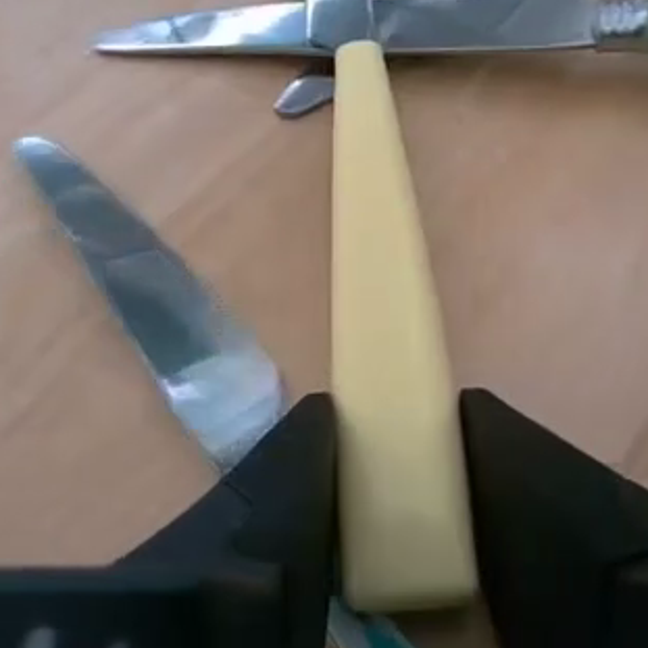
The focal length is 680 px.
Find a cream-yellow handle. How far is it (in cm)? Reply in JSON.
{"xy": [409, 553], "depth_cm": 8.3}
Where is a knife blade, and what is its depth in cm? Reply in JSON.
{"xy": [213, 369], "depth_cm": 10.4}
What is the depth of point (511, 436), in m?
0.09
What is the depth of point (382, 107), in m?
0.12
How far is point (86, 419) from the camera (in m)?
0.11
